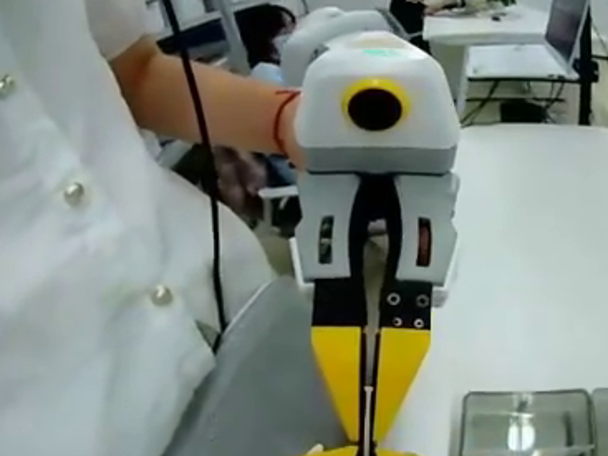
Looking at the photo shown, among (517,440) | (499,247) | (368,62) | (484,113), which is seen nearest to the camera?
(368,62)

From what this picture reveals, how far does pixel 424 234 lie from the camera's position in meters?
0.15

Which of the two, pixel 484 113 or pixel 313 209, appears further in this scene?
pixel 484 113

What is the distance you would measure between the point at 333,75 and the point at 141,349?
16.7 centimetres

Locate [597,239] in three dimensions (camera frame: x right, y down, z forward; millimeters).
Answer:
(389, -4, 352)

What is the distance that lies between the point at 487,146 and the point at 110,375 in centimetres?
67.8

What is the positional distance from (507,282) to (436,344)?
12.0 centimetres

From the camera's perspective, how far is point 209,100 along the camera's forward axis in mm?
289

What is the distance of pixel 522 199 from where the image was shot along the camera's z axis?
458 mm

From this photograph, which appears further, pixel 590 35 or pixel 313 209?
pixel 590 35

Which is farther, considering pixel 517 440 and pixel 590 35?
pixel 590 35

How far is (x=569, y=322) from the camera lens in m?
0.29

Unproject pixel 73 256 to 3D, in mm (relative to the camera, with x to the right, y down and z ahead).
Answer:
(-119, 8, 152)

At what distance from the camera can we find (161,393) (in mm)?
180

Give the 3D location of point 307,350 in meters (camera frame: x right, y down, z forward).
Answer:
(0.001, 0.105, 0.290)

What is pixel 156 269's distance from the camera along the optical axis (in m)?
0.19

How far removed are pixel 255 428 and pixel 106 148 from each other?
0.748ft

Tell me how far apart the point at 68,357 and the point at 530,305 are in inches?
16.38

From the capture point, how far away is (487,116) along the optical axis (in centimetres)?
196.8

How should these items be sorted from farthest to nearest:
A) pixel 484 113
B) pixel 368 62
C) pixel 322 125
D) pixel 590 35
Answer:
1. pixel 484 113
2. pixel 590 35
3. pixel 322 125
4. pixel 368 62

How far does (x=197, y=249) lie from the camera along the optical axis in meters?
0.24

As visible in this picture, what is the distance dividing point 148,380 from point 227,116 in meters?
0.21

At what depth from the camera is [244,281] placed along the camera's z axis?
28.0cm
